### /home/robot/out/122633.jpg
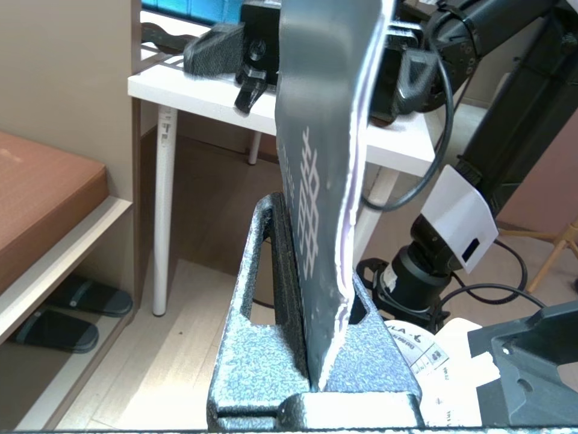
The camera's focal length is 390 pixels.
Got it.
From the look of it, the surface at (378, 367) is 79 mm from the camera.
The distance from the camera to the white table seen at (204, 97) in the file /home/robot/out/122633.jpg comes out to 729 mm.
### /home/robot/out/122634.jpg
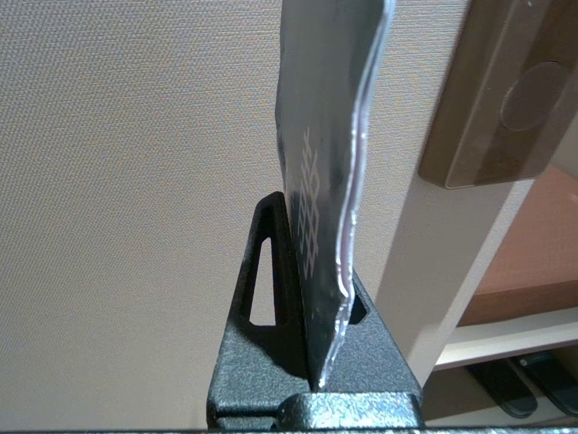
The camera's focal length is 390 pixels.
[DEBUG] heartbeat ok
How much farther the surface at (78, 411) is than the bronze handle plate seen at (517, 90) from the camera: 79 mm.
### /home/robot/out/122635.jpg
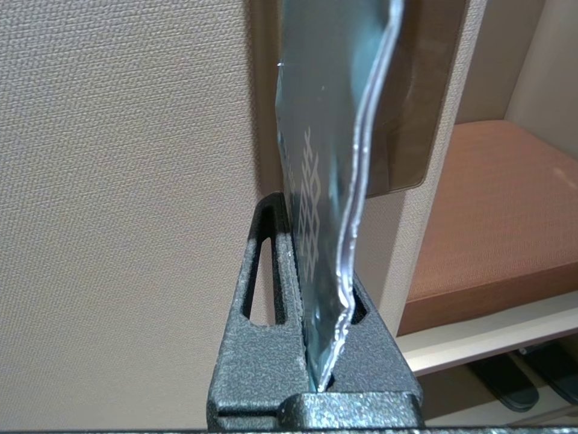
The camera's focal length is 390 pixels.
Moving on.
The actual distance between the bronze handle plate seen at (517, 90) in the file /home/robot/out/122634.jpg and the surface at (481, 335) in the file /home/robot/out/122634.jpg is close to 566 mm.
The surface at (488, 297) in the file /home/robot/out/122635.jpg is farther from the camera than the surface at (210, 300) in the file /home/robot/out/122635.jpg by 384 mm.
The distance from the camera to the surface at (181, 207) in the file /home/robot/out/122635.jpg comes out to 170 mm.
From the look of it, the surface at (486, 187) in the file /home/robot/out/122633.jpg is 499 mm from the camera.
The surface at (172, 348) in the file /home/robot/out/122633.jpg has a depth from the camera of 1076 mm.
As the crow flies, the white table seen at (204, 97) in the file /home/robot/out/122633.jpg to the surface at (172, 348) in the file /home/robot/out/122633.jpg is 710 mm.
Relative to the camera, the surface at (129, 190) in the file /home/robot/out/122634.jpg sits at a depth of 188 mm.
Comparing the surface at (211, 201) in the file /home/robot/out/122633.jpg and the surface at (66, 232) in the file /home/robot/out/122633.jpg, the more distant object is the surface at (211, 201) in the file /home/robot/out/122633.jpg.
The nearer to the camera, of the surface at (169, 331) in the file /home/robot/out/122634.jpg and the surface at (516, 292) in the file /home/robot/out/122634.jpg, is the surface at (169, 331) in the file /home/robot/out/122634.jpg.
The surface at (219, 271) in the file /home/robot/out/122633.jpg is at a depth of 1354 mm.
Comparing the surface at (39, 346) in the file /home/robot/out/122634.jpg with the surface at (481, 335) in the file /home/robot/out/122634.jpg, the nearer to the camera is the surface at (39, 346) in the file /home/robot/out/122634.jpg.
